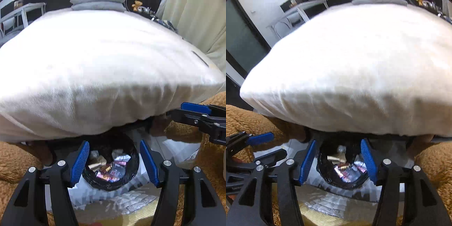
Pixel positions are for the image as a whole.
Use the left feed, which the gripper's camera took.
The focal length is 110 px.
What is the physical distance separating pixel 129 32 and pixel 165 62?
175 millimetres

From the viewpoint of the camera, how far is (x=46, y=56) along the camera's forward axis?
0.161 m

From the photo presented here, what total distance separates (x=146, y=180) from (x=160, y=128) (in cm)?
30.0

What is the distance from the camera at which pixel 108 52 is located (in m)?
0.199

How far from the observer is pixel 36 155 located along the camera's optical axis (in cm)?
23.3

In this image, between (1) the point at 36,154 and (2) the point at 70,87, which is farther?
(1) the point at 36,154

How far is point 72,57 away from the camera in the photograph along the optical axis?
0.169m

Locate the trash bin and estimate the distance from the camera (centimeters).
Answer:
[112,168], 46.9 centimeters

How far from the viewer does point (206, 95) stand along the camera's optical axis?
0.371m

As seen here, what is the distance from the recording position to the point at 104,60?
0.182 metres

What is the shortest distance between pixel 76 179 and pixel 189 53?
0.609 m

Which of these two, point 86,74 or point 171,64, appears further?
point 171,64

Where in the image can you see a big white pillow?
(88, 69)

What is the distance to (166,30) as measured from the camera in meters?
0.633

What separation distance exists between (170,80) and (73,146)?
1.649 ft

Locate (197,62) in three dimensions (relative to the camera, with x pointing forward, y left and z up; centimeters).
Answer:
(34.0, -38.6, 23.8)

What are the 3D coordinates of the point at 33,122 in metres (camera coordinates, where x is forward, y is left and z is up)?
(0.152, 0.141, -0.015)

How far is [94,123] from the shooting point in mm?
228

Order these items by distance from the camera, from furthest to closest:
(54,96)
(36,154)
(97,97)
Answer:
(36,154), (97,97), (54,96)
